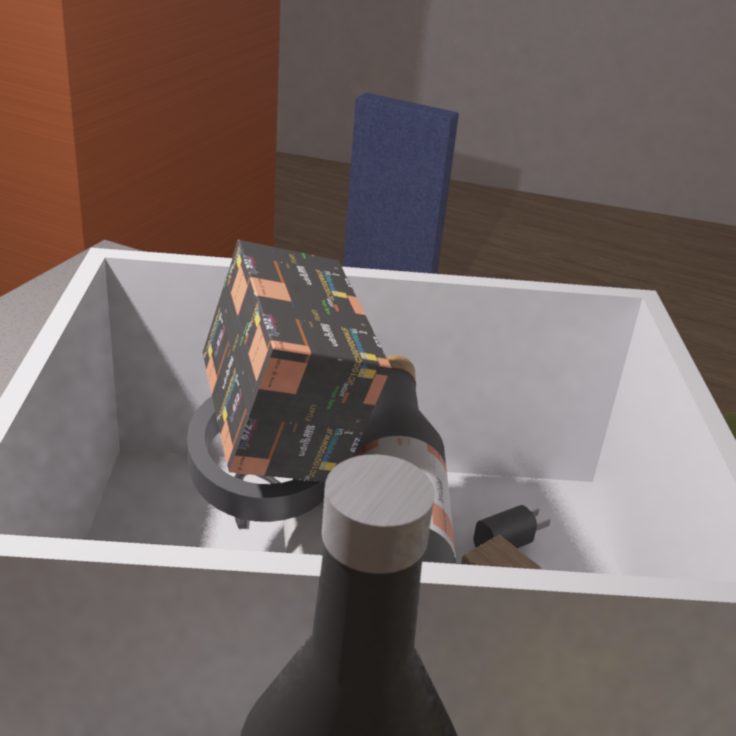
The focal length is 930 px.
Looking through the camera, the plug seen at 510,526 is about 25.7 inches away.
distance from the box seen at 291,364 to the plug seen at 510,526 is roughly 9.7 inches
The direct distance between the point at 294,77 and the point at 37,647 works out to 143.5 inches.
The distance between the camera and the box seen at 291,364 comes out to 19.0 inches.
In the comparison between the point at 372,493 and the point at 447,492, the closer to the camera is the point at 372,493.
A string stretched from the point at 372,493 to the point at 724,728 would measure 12.0 inches.
